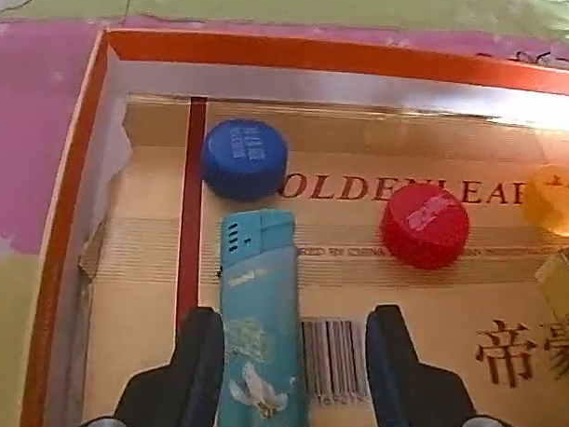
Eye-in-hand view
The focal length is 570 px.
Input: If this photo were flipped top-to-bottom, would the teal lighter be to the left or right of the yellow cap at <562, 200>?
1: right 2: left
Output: 2: left
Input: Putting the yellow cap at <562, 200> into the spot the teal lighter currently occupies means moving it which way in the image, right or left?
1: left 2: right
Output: 1: left
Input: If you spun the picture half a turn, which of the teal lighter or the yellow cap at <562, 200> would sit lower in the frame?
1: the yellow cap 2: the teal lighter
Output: 1: the yellow cap
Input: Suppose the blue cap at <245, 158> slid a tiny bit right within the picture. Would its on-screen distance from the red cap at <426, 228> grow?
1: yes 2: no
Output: 2: no
